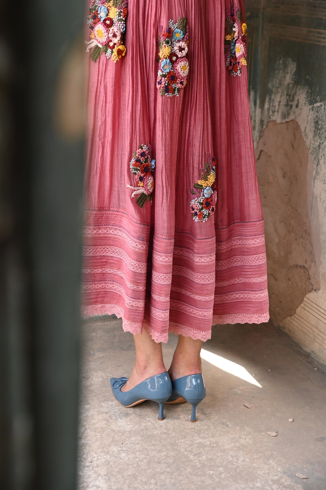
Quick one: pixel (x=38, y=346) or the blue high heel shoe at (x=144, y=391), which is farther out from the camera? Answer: The blue high heel shoe at (x=144, y=391)
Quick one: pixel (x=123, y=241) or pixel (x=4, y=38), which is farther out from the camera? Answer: Pixel (x=123, y=241)
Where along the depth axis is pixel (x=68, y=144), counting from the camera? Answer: Approx. 91.2 cm
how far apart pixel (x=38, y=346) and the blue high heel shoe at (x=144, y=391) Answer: Approx. 119.6 cm
